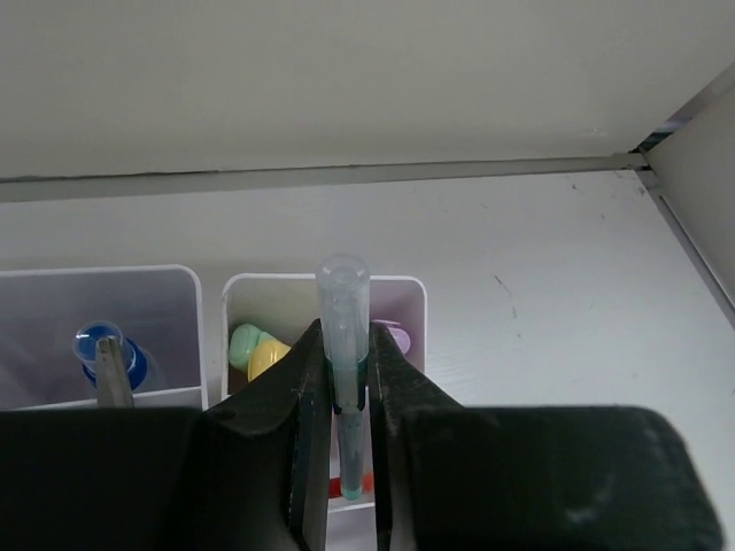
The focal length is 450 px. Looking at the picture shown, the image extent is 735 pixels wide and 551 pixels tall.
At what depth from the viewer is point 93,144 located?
32.8 cm

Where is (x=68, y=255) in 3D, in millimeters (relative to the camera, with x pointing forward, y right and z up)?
(311, -212, 19)

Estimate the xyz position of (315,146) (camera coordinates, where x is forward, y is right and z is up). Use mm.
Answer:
(402, -50, 121)

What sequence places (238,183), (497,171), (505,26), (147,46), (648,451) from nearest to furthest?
(648,451) < (147,46) < (505,26) < (238,183) < (497,171)

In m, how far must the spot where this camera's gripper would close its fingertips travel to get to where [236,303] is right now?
0.079

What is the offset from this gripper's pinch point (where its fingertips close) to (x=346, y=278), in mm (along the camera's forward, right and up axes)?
(-48, 0, 17)

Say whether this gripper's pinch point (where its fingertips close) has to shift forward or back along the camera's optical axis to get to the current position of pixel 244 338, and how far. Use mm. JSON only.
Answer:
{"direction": "forward", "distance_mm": 60}

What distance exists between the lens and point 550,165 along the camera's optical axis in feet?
1.703

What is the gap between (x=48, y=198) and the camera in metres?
0.329

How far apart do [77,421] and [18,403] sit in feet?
0.823

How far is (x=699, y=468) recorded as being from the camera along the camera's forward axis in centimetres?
38.0

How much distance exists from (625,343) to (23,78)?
0.508m

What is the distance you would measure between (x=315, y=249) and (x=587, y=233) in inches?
11.64

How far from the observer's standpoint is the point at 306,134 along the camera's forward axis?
38.4 cm

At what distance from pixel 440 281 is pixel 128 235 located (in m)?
0.250

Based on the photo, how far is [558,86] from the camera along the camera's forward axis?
41.7 centimetres

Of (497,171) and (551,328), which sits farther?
(497,171)

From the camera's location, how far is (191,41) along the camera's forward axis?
277 millimetres

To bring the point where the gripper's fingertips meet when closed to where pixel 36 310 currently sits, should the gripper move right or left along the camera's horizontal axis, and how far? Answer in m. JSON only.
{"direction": "left", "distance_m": 0.136}

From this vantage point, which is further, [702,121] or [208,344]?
[702,121]

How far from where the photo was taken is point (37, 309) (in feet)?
0.616

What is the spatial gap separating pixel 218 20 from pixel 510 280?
12.11 inches

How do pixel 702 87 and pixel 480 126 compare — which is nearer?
pixel 480 126

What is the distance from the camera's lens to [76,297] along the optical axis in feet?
0.619

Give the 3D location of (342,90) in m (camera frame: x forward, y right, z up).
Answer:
(0.350, -0.022, 0.150)

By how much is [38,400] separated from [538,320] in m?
0.371

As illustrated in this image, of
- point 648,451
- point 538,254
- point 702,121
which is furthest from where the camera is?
point 702,121
